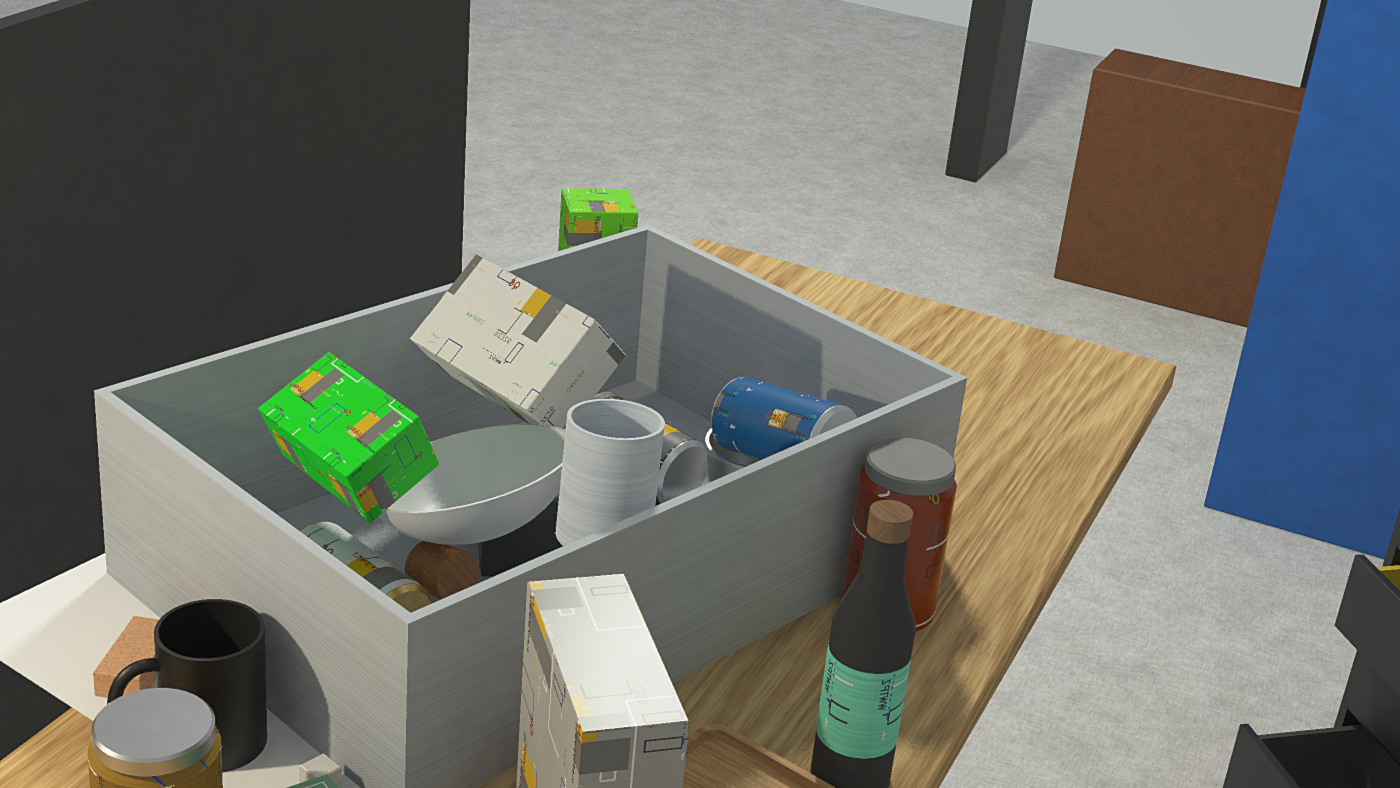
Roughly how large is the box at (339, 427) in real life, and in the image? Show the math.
Physical size ≈ 13.0 cm
Opposite edges: (287, 386), (414, 485)
Size in the image = √((414 - 287)² + (485 - 386)²) = 161 px
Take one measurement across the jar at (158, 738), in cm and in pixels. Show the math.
Physical size ≈ 8.0 cm
Opposite edges: (92, 738), (220, 738)
Size in the image = 220 - 92 = 128 px
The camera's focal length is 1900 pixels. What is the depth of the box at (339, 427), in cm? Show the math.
Distance from the camera = focal length × physical size / size in the image = 1900 × 13.0 / 161 = 153.4 cm
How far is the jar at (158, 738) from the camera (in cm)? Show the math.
Distance from the camera = focal length × physical size / size in the image = 1900 × 8.0 / 128 = 118.8 cm
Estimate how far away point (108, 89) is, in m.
1.77
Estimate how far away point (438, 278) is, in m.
2.44
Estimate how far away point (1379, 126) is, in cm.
301.7
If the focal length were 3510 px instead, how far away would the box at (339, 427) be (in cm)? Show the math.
Distance from the camera = focal length × physical size / size in the image = 3510 × 13.0 / 161 = 283.4 cm
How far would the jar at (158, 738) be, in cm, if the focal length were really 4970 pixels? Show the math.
Distance from the camera = focal length × physical size / size in the image = 4970 × 8.0 / 128 = 310.6 cm
